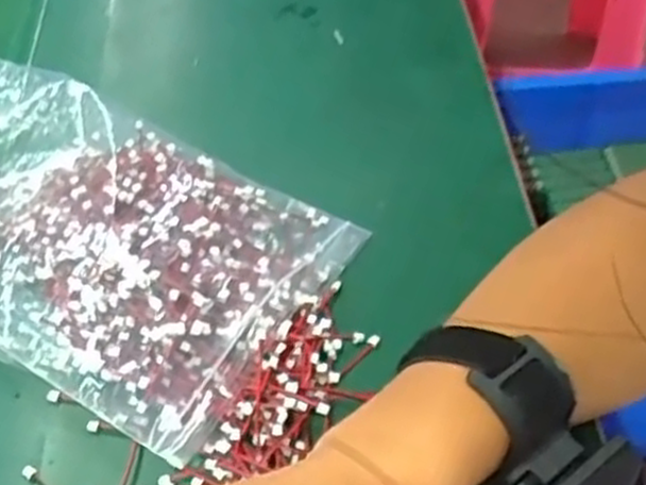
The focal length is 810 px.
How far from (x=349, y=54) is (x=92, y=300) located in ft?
0.86

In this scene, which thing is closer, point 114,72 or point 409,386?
point 409,386

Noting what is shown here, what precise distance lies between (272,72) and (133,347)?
25.0cm

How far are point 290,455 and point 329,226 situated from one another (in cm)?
13.4

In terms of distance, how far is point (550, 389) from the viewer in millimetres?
302

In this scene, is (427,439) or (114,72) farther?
(114,72)

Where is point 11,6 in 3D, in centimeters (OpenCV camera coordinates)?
(-59.3, -44.8, 152.0)

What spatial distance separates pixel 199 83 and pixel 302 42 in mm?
77

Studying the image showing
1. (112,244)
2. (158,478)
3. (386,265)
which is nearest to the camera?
(158,478)

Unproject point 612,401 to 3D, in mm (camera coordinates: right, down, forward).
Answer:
(124, 68, 357)

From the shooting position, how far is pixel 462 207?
47.3 centimetres

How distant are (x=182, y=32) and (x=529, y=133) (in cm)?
49.0

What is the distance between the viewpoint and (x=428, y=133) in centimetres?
50.7

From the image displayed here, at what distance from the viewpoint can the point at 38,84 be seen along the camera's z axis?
18.20 inches

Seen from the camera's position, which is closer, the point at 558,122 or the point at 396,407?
the point at 396,407

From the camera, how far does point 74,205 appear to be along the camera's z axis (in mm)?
419

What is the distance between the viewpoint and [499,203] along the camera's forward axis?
1.545ft

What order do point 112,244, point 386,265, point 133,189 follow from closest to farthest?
point 112,244, point 133,189, point 386,265

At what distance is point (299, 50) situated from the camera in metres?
0.55

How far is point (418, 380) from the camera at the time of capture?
0.30m

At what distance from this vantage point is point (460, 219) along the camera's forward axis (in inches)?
18.50

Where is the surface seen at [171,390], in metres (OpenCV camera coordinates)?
(-0.069, 0.067, 0.364)

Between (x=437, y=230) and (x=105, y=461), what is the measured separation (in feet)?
0.73
